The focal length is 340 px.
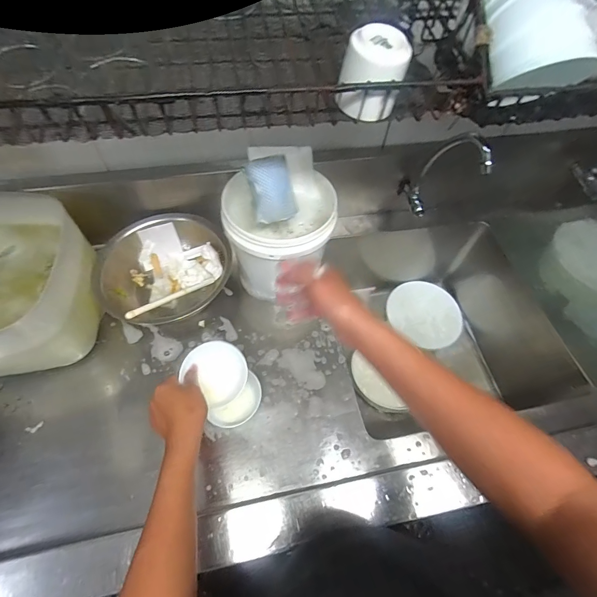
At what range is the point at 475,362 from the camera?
1011 mm

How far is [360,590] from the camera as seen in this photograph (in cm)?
27.8

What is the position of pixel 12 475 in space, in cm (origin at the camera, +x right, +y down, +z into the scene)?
(-50.2, 31.0, 59.4)

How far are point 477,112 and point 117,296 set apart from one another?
688 millimetres

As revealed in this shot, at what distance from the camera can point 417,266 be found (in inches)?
43.30

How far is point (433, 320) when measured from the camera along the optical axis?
42.01 inches

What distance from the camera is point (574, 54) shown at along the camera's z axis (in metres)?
0.334

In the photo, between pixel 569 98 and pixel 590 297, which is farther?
pixel 590 297

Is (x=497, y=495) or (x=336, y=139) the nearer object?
(x=497, y=495)

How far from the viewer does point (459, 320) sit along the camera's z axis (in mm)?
1066

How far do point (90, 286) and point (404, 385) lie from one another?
2.045 feet

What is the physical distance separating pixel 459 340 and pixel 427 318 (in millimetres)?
113

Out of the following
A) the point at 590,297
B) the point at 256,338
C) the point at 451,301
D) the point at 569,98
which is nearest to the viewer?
the point at 569,98

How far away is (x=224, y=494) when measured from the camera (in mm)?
572

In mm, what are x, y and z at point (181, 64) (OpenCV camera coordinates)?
(-141, -281, 407)

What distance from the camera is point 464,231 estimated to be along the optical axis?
97.7 centimetres

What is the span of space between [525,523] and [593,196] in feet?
3.061

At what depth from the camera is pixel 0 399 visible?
63.8 centimetres

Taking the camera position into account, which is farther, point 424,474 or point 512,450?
point 424,474

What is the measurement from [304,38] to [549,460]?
1.818 feet

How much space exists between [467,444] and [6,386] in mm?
785

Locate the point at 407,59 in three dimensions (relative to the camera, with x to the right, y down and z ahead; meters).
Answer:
(0.109, -0.239, 0.339)

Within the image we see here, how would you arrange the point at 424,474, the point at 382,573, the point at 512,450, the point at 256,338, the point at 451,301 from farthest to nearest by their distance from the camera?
the point at 451,301 > the point at 256,338 > the point at 424,474 > the point at 512,450 > the point at 382,573
